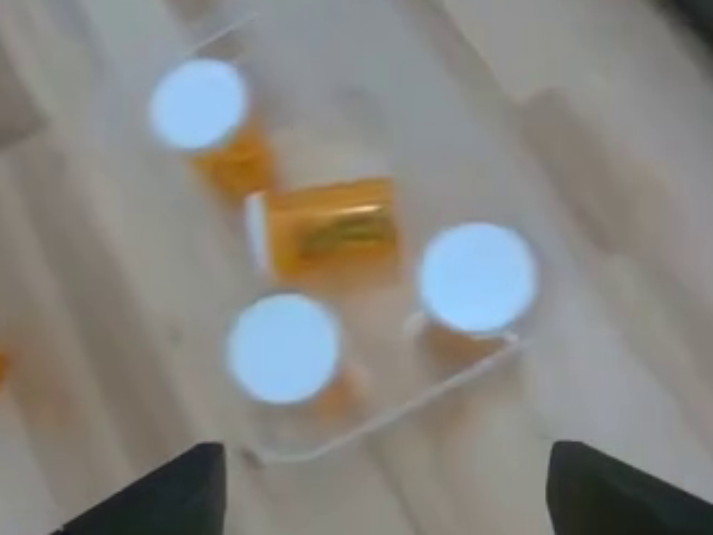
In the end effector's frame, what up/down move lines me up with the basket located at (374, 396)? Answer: down 8.7 cm
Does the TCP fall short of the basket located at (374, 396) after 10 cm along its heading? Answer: yes
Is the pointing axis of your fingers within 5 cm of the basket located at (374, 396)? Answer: no
